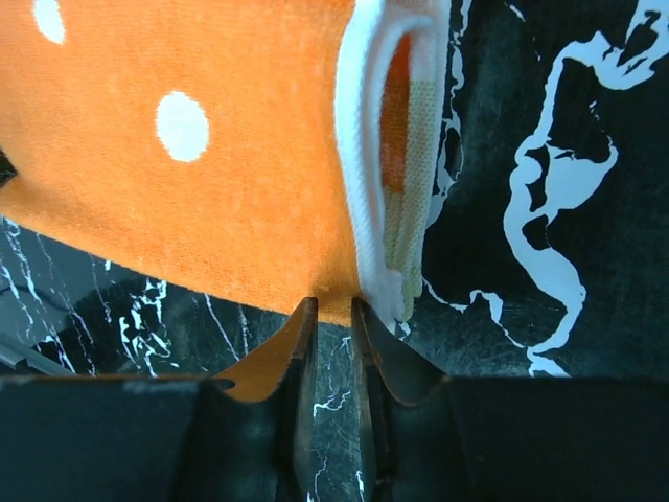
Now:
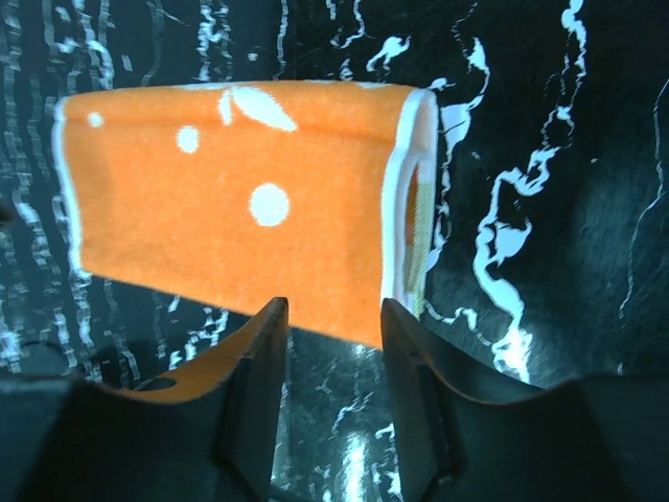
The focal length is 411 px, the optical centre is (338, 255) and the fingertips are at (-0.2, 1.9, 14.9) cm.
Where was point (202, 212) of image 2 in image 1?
[101, 138]
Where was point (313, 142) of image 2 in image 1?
[219, 14]
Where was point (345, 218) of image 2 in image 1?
[289, 152]
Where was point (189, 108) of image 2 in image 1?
out of view
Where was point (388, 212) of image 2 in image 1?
[349, 147]
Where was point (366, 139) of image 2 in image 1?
[299, 1]
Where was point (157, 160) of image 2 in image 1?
[26, 56]
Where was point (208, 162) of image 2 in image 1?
[88, 58]
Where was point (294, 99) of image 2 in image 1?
out of view
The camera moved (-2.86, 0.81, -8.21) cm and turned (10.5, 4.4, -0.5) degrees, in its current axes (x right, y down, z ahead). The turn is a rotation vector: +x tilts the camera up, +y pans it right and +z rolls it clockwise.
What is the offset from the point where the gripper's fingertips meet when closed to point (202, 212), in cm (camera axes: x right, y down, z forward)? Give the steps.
Same point in image 1: (101, 138)
Lens distortion: small
Without the rotation = (101, 138) rotated by (-10.5, -4.4, 0.5) degrees = (67, 210)
Disparity in x = 67 - 202 = -135 px
Pixels from centre = 67 - 338 = -271 px
Depth = (focal length * move right - pixels from centre * move ahead) / disparity = (411 * (-2.86) - (-271) * (-8.21)) / (-135) = (-1175.46 - 2224.91) / (-135) = -3400.37 / (-135) = 25.2 cm
Right of the camera = (x - centre x) * depth / focal length = (202 - 338) * 25.2 / 411 = -8.3 cm
Down from the camera = (y - centre y) * depth / focal length = (212 - 255) * 25.2 / 411 = -2.6 cm
Offset = (right, down, depth) - fingertips = (-8.3, -2.6, 25.2) - (-0.2, 1.9, 14.9) = (-8.1, -4.5, 10.3) cm
Would closing now pinch that exact spot? no
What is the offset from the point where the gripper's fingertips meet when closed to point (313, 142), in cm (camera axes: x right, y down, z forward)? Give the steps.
Same point in image 1: (219, 14)
Lens distortion: small
Without the rotation = (219, 14) rotated by (-10.5, -4.4, 0.5) degrees = (197, 101)
Disparity in x = 197 - 313 = -116 px
Pixels from centre = 197 - 338 = -141 px
Depth = (focal length * move right - pixels from centre * move ahead) / disparity = (411 * (-2.86) - (-141) * (-8.21)) / (-116) = (-1175.46 - 1157.61) / (-116) = -2333.07 / (-116) = 20.1 cm
Right of the camera = (x - centre x) * depth / focal length = (313 - 338) * 20.1 / 411 = -1.2 cm
Down from the camera = (y - centre y) * depth / focal length = (142 - 255) * 20.1 / 411 = -5.5 cm
Offset = (right, down, depth) - fingertips = (-1.2, -5.5, 20.1) - (-0.2, 1.9, 14.9) = (-1.0, -7.4, 5.2) cm
Would closing now pinch that exact spot? no
